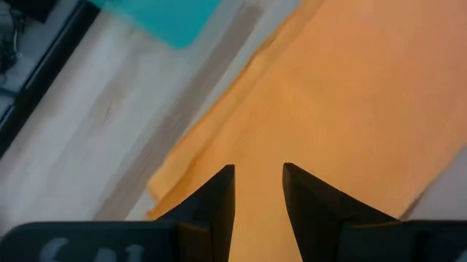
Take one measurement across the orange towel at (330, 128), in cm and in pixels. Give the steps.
Physical size ≈ 16.3 cm
Edge pixels: (253, 57), (411, 203)
Apparent size = √((411 − 253)² + (203 − 57)²) = 215 px
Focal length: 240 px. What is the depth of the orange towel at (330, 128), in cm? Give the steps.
Distance = focal length × physical size ÷ apparent size = 240 × 16.3 ÷ 215 = 18.2 cm
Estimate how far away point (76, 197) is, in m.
0.253
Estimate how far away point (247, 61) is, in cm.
21.8
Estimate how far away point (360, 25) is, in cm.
18.8
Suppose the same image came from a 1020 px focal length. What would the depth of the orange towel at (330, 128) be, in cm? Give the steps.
Distance = focal length × physical size ÷ apparent size = 1020 × 16.3 ÷ 215 = 77.3 cm
